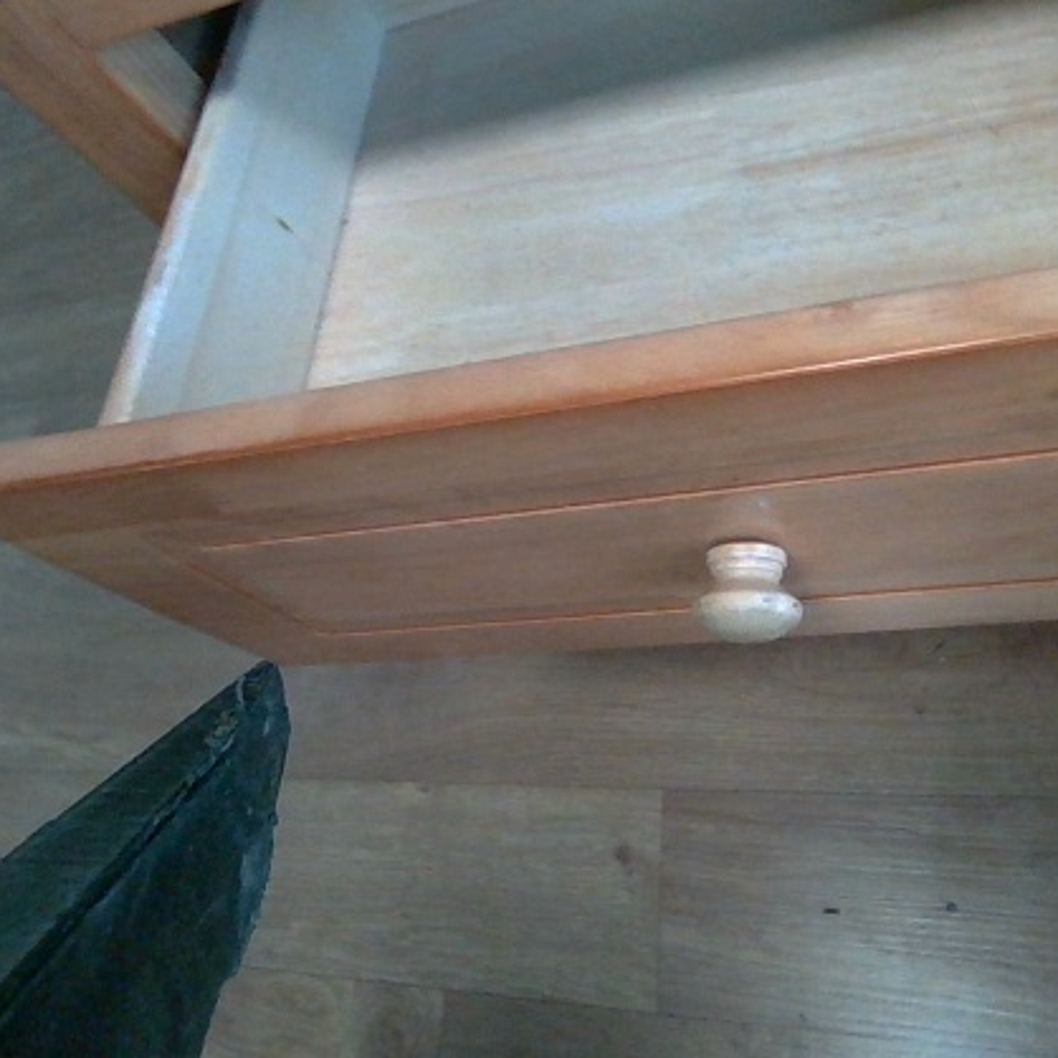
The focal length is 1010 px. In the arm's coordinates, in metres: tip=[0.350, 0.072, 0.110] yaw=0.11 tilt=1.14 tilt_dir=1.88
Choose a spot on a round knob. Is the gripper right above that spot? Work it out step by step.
Round knob: pixel (750, 593)
Spot straight below the gripper: (993, 1020)
Error right in the image ≈ -0.016 m
Error up in the image ≈ 0.060 m
Image right, in the arm's axes = (cos(yaw), sin(yaw)) = (cos(0.11), sin(0.11)) = (0.994, 0.110)
Image up, in the arm's axes = (-sin(yaw), cos(yaw)) = (-0.110, 0.994)
Move = error right × image right + error up × image up = -0.016 × (0.994, 0.110) + 0.060 × (-0.110, 0.994) = (-0.023, 0.058) m
New position = tip + move = (0.350, 0.072) + (-0.023, 0.058) = (0.327, 0.130) m
Length of the move = √((-0.023)² + 0.058²) = 0.062 m
Lined up (within 0.02 m)? 0.062 ≥ 0.02, so no
